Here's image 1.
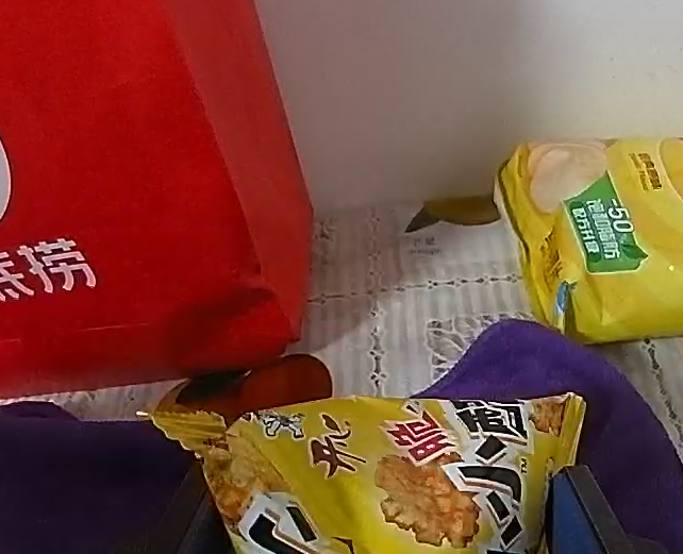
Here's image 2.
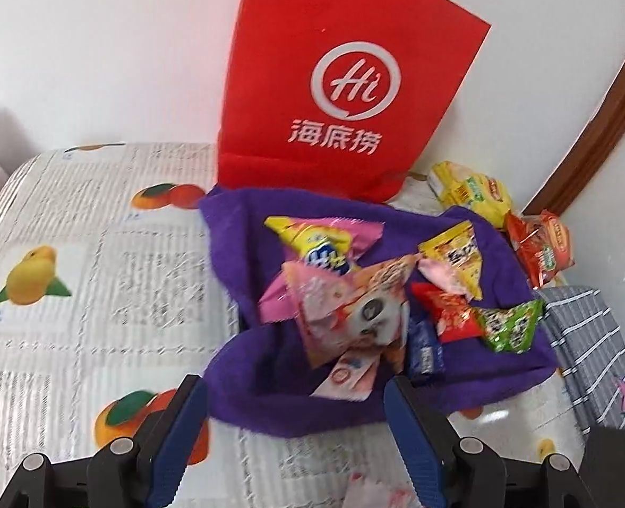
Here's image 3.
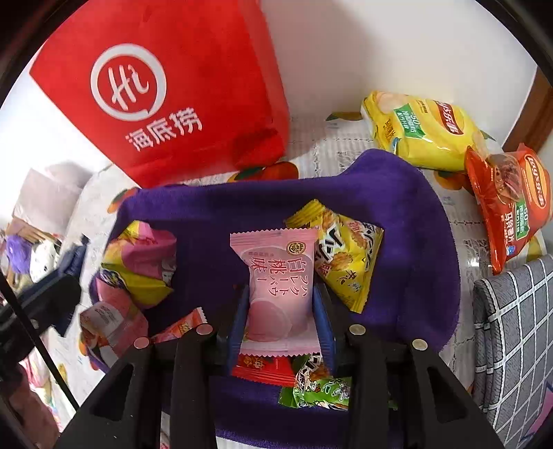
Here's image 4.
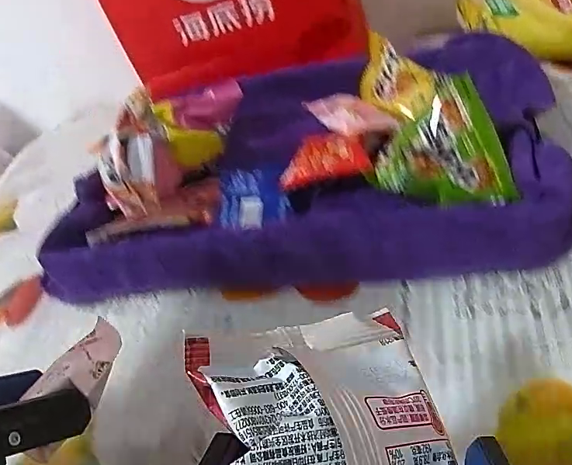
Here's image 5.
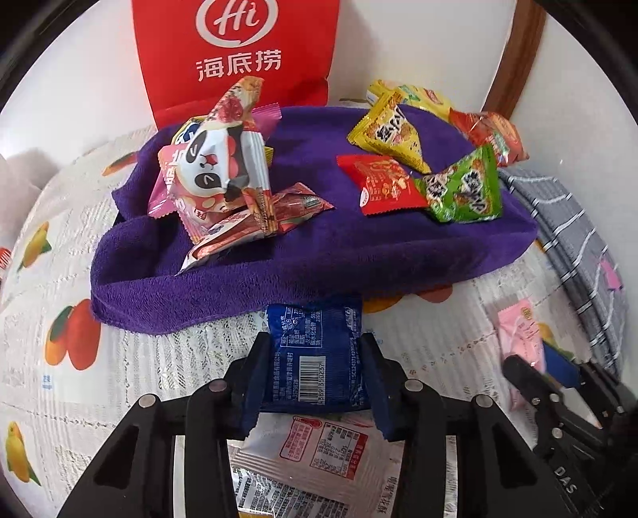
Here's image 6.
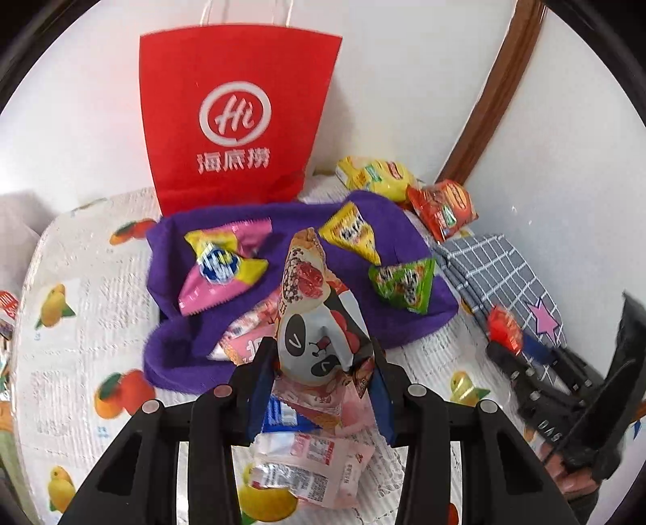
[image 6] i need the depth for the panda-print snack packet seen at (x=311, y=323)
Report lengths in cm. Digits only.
9.6
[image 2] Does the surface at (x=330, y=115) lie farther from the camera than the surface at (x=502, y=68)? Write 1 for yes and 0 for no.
0
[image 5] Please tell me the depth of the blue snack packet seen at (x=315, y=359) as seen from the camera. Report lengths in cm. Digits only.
10.6
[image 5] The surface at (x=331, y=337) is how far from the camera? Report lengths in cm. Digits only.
11.1
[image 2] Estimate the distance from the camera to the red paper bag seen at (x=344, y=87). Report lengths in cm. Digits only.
27.4
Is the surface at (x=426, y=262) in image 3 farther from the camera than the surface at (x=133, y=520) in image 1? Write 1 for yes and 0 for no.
0
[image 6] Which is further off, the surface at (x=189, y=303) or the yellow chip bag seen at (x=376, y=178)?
yellow chip bag seen at (x=376, y=178)
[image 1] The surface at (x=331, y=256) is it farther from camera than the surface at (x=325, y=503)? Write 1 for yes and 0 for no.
1
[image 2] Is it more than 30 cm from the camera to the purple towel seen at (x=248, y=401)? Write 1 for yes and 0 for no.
0
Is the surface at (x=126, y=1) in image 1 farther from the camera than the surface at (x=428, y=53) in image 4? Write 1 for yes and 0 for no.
0
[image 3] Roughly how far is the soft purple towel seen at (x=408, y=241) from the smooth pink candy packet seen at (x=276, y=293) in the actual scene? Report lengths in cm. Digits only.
11.0
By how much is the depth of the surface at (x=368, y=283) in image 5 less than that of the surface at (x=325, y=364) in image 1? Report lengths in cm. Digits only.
17.0
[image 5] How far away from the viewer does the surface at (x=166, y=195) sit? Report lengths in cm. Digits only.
14.3
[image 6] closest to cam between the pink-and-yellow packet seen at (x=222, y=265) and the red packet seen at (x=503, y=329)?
red packet
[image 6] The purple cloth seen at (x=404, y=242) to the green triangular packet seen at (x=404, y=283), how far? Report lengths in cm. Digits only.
9.7
